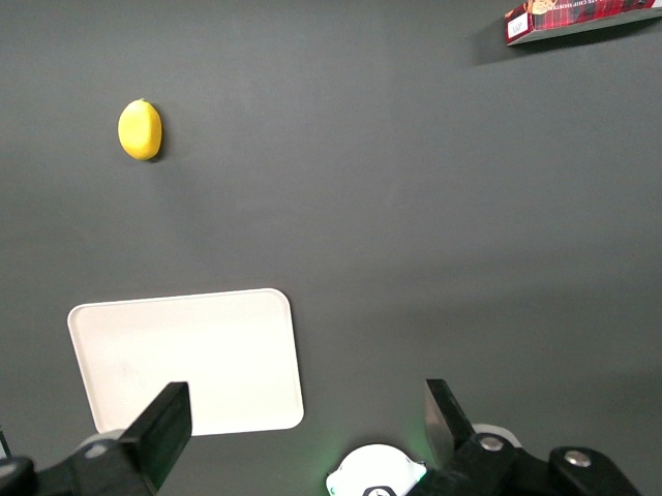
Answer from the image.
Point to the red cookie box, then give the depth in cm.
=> 580,20, 50.1 cm
